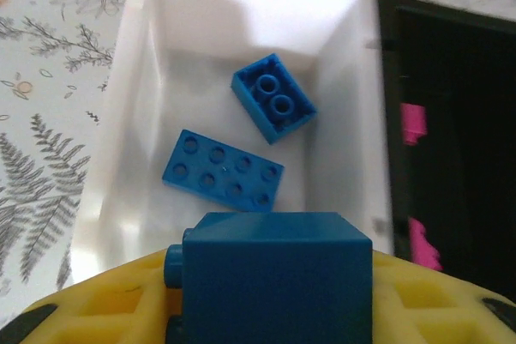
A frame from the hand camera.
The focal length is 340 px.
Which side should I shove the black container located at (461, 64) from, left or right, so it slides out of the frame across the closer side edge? Left
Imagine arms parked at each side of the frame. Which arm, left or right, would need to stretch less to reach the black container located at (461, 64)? Right
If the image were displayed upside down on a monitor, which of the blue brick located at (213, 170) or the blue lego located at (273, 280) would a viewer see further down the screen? The blue brick
